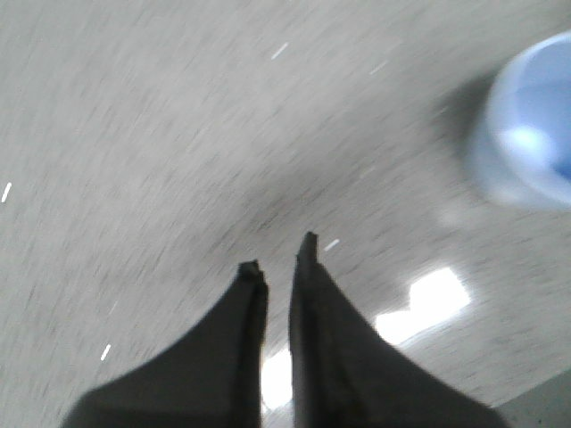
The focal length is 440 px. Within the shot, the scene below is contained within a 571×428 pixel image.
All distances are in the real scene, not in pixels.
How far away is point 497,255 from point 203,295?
0.630 feet

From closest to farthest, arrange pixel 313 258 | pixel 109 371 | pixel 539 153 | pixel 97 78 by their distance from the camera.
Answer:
pixel 313 258 → pixel 539 153 → pixel 109 371 → pixel 97 78

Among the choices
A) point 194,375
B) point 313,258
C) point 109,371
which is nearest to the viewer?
point 194,375

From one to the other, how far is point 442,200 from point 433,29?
4.62 inches

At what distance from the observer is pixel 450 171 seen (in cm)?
28.6

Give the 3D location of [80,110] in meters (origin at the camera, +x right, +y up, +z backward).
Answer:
(-0.155, 0.063, -0.332)

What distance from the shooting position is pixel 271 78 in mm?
313

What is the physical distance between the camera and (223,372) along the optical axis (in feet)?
0.214

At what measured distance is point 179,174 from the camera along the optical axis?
0.314 meters

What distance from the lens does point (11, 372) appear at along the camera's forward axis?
31.2 centimetres

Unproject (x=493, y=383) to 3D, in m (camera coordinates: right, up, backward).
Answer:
(0.125, -0.114, -0.265)

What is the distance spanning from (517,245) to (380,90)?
132mm

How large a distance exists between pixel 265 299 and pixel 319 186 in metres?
0.190

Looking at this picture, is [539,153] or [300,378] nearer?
[300,378]

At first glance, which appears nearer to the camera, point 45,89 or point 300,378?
point 300,378

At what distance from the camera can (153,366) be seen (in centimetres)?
7.0

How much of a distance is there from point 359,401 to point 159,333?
10.48 inches

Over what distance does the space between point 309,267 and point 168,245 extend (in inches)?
8.34

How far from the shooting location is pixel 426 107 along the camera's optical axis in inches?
11.57

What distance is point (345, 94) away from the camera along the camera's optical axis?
11.95 inches

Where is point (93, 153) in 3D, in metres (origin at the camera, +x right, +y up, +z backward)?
(-0.143, 0.030, -0.325)

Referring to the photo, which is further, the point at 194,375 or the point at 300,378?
the point at 300,378

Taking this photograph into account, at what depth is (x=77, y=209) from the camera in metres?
0.321
